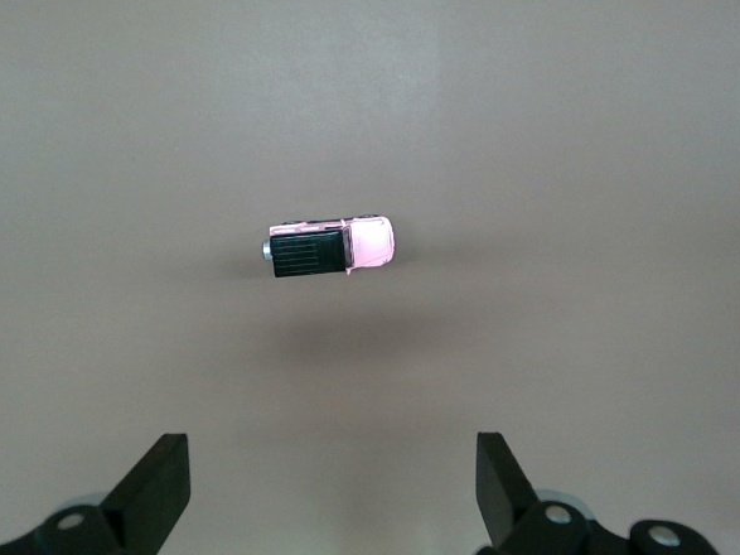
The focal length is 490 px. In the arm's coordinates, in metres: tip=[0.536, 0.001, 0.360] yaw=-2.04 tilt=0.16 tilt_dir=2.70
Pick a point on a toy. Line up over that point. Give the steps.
Toy: at (333, 245)
Where the gripper would land: (352, 240)
Offset right in the image ≈ -0.017 m
Offset up in the image ≈ -0.001 m
Image right, in the arm's axes = (cos(yaw), sin(yaw)) = (cos(-2.04), sin(-2.04)) = (-0.452, -0.892)
Image up, in the arm's axes = (-sin(yaw), cos(yaw)) = (0.892, -0.452)
Move = offset right × image right + offset up × image up = -0.017 × (-0.452, -0.892) + (-0.001) × (0.892, -0.452) = (0.007, 0.016) m
Goal = tip + move = (0.536, 0.001) + (0.007, 0.016) = (0.543, 0.017) m
Length of the move = √(0.007² + 0.016²) = 0.017 m
Lined up to begin with (within 0.02 m)? 0.017 < 0.02, so yes
